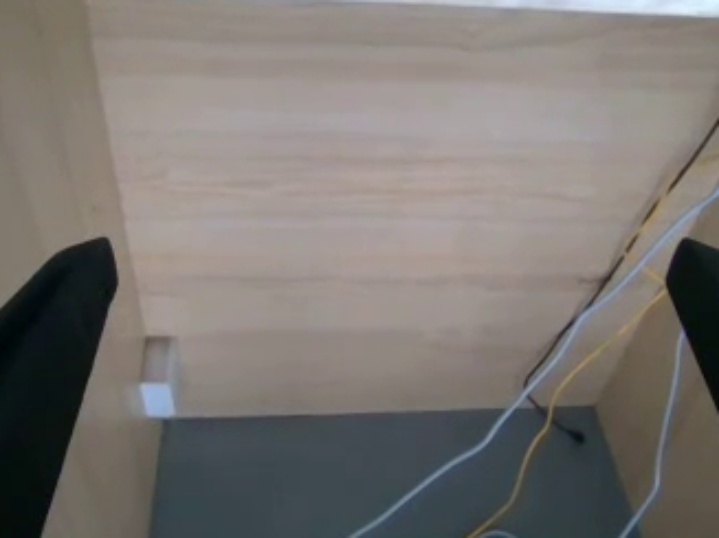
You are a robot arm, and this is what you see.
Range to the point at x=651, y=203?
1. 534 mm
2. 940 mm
2
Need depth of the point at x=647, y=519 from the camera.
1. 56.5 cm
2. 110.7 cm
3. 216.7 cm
2
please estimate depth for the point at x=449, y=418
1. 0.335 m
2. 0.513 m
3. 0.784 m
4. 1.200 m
4
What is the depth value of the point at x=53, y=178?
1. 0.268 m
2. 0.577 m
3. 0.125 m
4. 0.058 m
2
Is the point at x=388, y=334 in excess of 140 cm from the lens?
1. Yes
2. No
2
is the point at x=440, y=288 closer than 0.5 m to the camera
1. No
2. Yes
1
